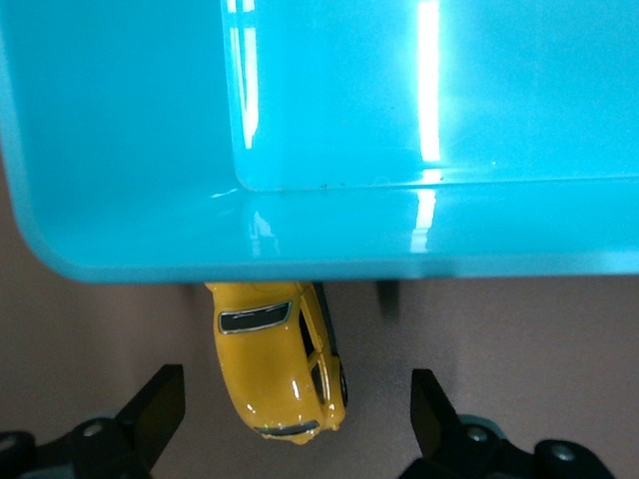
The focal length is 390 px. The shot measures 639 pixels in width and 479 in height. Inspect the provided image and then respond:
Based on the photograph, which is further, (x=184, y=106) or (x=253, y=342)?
(x=253, y=342)

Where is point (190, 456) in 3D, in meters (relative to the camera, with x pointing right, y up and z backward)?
(-0.071, -0.114, -0.206)

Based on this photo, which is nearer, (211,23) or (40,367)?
(211,23)

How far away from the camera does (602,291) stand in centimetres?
16.8

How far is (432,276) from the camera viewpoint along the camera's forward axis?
0.267 feet

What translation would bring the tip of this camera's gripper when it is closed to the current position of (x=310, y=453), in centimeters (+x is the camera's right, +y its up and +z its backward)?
(0.4, -4.6, -3.5)

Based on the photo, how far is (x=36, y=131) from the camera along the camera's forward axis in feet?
0.26

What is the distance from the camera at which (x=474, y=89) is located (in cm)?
15.8

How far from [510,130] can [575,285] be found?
7.4cm

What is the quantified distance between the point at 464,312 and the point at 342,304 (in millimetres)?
56

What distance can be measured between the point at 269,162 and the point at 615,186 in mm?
140

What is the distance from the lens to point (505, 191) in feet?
0.49

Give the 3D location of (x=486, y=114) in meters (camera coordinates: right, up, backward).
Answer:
(0.068, 0.054, -0.159)

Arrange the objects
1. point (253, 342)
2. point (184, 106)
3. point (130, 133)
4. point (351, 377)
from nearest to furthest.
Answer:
1. point (130, 133)
2. point (184, 106)
3. point (253, 342)
4. point (351, 377)

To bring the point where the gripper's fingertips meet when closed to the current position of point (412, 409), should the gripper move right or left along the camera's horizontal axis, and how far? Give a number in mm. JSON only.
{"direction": "right", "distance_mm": 45}

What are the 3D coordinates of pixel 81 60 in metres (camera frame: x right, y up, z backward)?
(-0.058, 0.044, -0.092)

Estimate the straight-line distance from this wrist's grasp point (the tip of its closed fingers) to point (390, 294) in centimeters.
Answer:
5.9

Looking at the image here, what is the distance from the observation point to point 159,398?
0.13 metres

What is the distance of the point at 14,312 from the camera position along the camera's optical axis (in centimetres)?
19.7

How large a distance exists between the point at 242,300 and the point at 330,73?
103 millimetres

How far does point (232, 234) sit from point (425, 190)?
90mm

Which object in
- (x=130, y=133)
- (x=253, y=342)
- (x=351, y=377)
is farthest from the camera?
(x=351, y=377)

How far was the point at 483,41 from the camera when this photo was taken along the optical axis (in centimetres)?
15.4

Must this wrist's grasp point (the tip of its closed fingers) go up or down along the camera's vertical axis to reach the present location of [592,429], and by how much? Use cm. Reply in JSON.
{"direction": "down", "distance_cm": 2.6}

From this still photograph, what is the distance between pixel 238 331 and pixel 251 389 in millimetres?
25

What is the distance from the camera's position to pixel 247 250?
0.298ft

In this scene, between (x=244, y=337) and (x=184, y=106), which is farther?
(x=244, y=337)
